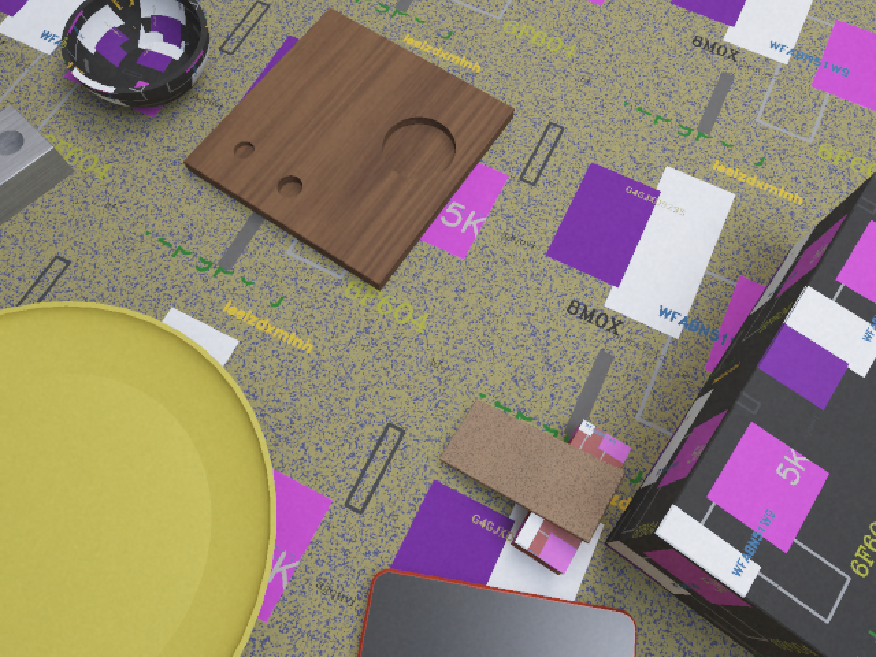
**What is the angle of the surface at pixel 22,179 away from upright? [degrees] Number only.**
1

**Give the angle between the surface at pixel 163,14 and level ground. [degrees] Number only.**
61

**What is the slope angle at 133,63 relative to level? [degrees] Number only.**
0

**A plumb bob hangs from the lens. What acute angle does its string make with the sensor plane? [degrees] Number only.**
69

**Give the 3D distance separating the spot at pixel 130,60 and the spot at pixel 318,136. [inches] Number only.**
6

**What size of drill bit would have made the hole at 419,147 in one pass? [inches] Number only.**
2

